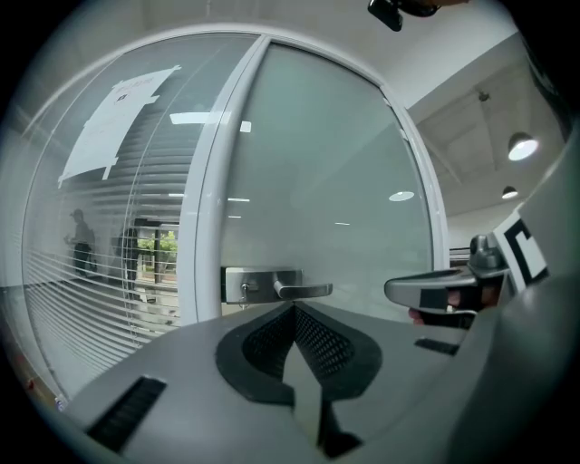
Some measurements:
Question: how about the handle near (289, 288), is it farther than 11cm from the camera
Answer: yes

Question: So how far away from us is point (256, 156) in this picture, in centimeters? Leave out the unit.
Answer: 29.3

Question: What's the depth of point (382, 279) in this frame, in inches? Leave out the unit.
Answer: 14.9

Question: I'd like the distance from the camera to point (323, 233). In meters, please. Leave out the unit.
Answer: 0.328

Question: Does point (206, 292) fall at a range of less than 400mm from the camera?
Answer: yes

